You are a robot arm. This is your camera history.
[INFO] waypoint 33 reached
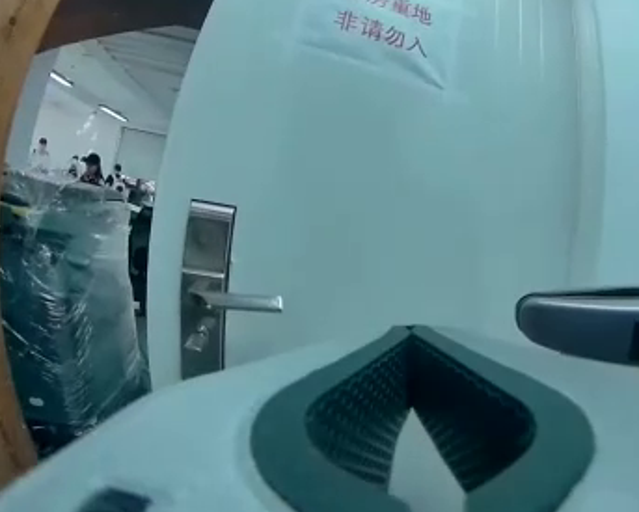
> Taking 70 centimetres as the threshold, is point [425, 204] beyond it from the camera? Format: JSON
{"estimate": false}
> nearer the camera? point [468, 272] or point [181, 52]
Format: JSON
{"estimate": "point [468, 272]"}
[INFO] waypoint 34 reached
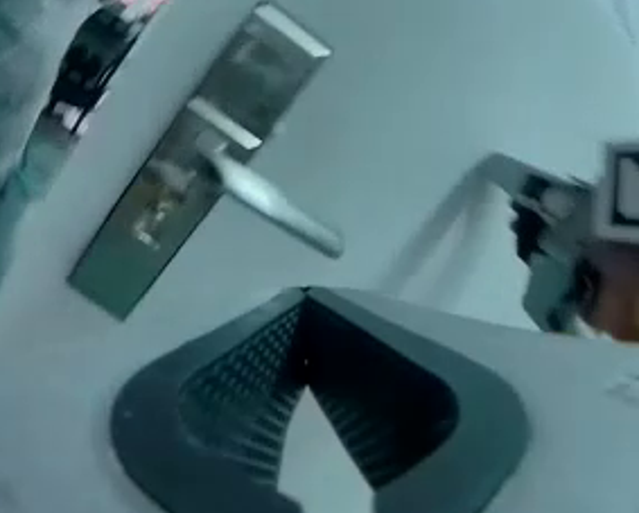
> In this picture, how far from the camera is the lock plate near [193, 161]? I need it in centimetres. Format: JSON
{"estimate_cm": 25.0}
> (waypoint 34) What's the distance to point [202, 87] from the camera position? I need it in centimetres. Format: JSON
{"estimate_cm": 22.5}
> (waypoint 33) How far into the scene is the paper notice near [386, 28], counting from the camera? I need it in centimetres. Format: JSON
{"estimate_cm": 39.7}
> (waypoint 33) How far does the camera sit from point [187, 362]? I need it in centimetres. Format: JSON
{"estimate_cm": 45.8}
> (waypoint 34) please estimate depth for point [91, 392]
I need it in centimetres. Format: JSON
{"estimate_cm": 34.9}
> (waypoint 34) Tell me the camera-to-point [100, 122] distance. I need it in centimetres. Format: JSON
{"estimate_cm": 22.2}
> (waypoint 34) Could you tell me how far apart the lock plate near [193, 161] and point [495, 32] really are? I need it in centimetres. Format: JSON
{"estimate_cm": 30.5}
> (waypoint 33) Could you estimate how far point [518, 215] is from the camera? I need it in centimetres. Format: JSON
{"estimate_cm": 48.6}
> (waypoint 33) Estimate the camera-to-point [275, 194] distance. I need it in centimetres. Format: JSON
{"estimate_cm": 43.5}
